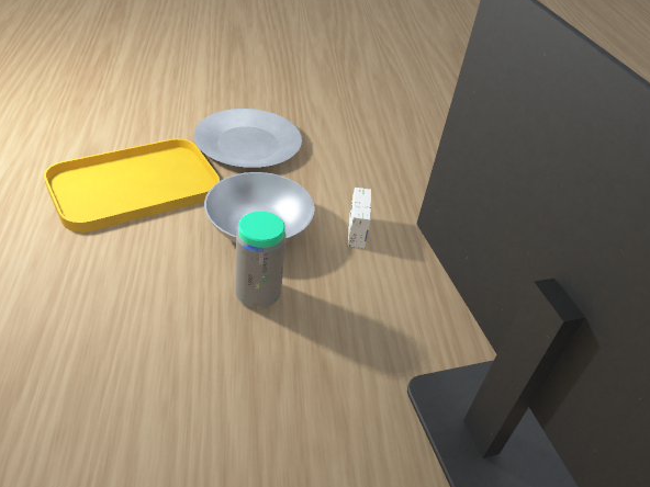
The jar near x=259, y=259 is how far from the camera? (in cm) Answer in JSON.
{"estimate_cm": 83.8}
From where this photo was taken, how far away is the tray near x=129, y=183? (in cm) Answer in JSON.
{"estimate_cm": 109.5}
What is the Euclidean distance between the plate near x=247, y=137 and the box near x=359, y=217? (in cm) Answer in JSON.
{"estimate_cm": 37.8}
Find the distance between the tray near x=129, y=183 and point x=423, y=29. (in cm) Answer in JSON.
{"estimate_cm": 109.4}
how far away is the plate near x=247, y=137 from the camera in this shot
(in cm) Answer in JSON.
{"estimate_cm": 124.9}
Please tell me the depth of the box near x=359, y=217 as seen from the camera. (in cm) Answer in JSON.
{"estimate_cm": 99.8}
Let me know the depth of point x=580, y=332. (in cm) Answer in JSON.
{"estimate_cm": 59.7}
Can you tell how far point x=201, y=223 is from the camera? (in cm) Answer in JSON.
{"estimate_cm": 104.3}
